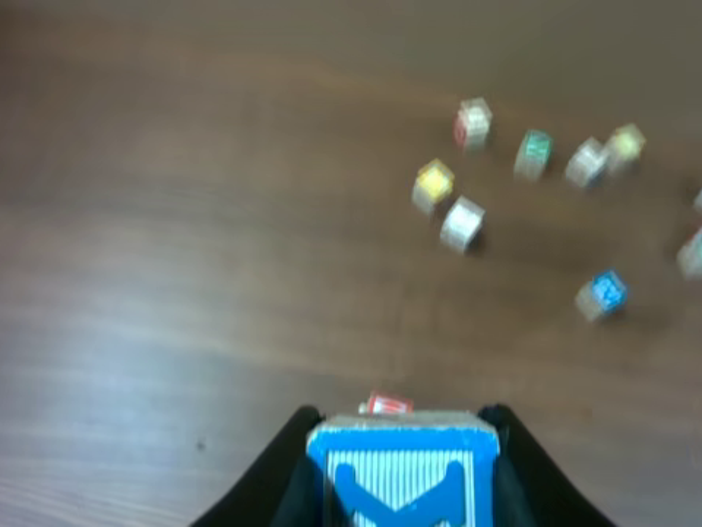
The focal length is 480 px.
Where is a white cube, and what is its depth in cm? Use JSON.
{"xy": [461, 226], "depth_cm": 47.2}
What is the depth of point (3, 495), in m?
0.346
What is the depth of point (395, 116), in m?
0.567
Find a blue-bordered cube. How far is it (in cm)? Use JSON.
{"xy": [402, 463], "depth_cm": 7.5}
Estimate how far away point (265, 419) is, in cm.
39.4
